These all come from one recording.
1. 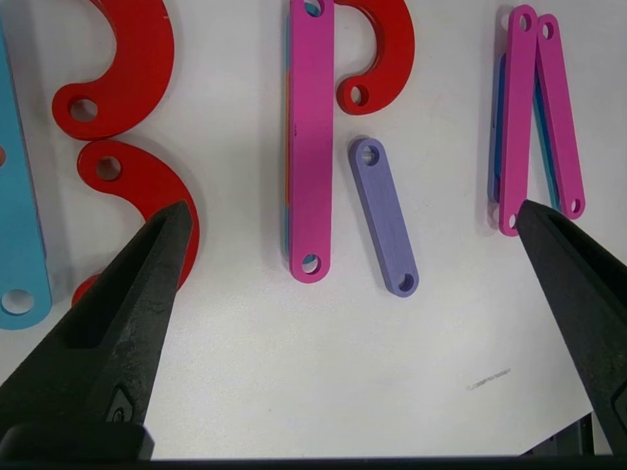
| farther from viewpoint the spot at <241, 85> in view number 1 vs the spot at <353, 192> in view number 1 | The spot at <353, 192> in view number 1 |
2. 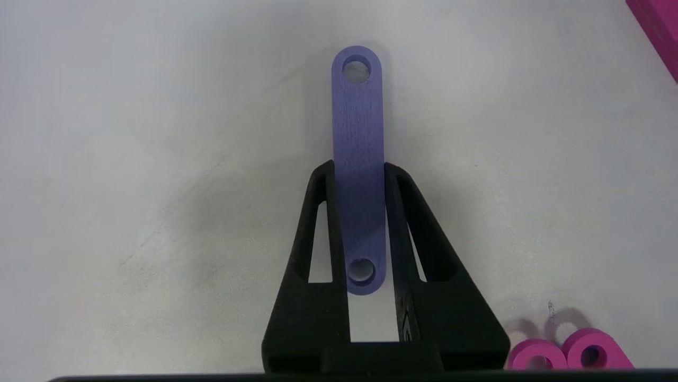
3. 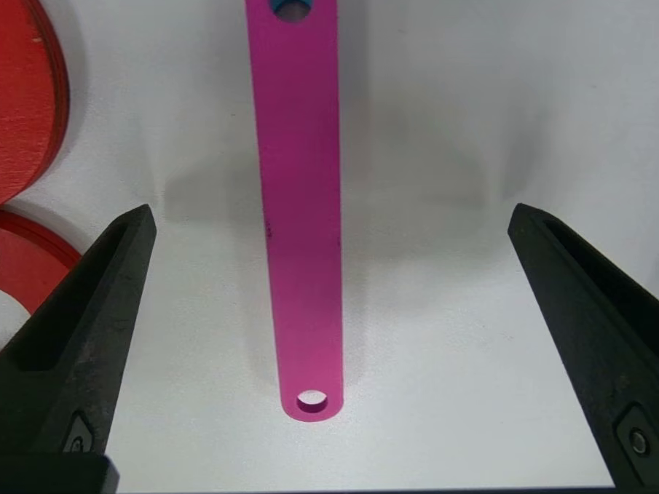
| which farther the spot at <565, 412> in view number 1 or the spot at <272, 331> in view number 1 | The spot at <565, 412> in view number 1 |
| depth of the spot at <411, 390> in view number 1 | 25 cm |
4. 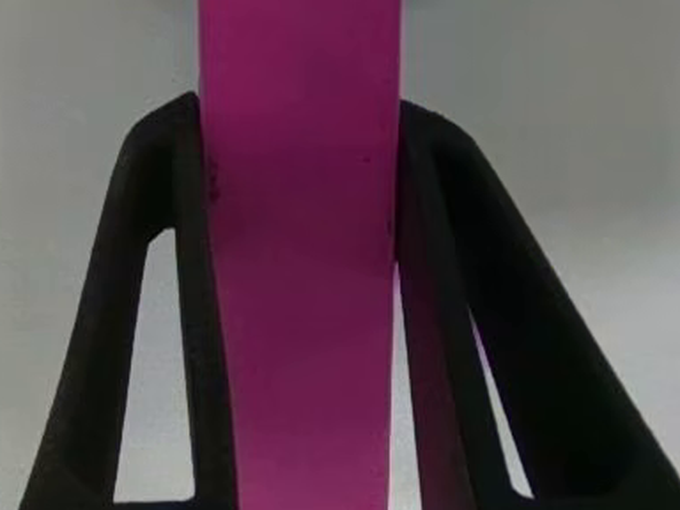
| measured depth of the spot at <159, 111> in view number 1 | 17 cm |
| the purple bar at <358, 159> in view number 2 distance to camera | 12 cm |
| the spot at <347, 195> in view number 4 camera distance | 12 cm |
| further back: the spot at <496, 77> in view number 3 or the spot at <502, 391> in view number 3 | The spot at <502, 391> in view number 3 |
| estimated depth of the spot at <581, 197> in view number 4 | 15 cm |
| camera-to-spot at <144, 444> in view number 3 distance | 17 cm |
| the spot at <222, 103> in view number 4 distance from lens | 11 cm |
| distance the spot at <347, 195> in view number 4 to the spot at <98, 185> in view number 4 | 4 cm |
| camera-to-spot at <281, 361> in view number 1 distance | 21 cm |
